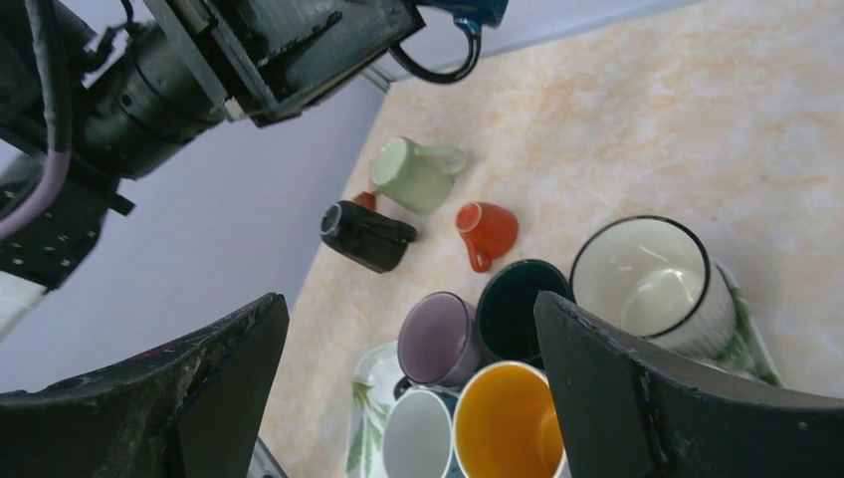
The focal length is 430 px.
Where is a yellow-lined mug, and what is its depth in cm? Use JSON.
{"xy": [508, 437], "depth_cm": 32.9}
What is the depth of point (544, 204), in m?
0.488
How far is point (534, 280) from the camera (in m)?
0.376
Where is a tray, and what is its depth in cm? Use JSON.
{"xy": [742, 358], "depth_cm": 30.5}
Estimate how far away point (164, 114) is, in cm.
23.3
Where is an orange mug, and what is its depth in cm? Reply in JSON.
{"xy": [488, 223], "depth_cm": 48.0}
